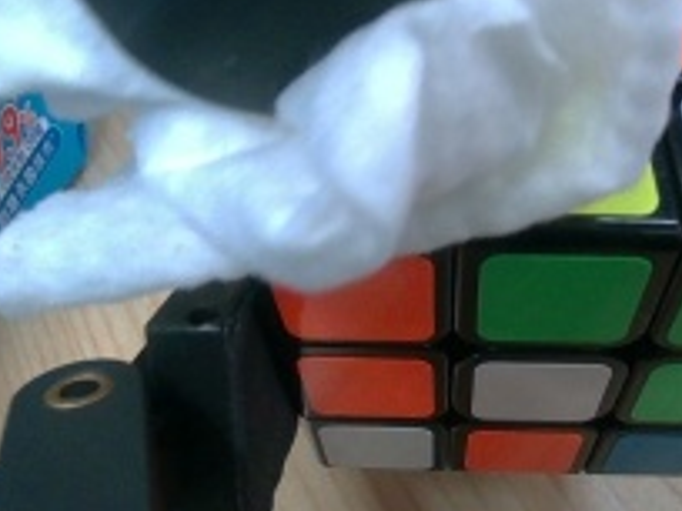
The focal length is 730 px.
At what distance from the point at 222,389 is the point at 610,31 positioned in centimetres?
4.5

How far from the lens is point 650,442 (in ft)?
0.264

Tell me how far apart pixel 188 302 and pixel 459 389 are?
2.8cm

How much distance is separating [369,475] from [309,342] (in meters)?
0.076

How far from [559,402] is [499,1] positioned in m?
0.048

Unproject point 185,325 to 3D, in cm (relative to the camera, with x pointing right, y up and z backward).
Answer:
(-1.3, -0.6, -6.7)

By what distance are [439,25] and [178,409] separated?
44 mm

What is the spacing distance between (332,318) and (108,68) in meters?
0.029

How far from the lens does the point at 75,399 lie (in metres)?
0.069

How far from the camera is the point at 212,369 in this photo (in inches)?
2.65

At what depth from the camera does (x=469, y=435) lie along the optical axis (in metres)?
0.084

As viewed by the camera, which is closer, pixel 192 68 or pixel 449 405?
pixel 192 68

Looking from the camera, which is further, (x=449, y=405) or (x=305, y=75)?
(x=449, y=405)

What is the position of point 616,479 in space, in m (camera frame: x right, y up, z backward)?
(0.053, -0.043, -0.136)

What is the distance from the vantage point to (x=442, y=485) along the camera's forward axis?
13.8 cm

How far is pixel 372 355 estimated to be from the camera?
2.83 inches

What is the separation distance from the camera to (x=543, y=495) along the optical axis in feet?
0.444

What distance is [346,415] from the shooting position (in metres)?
0.083

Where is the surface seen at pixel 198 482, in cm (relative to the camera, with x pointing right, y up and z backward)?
(-1.3, -2.1, -7.2)

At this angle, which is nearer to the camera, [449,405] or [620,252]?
[620,252]

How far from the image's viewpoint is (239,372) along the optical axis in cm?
6.8
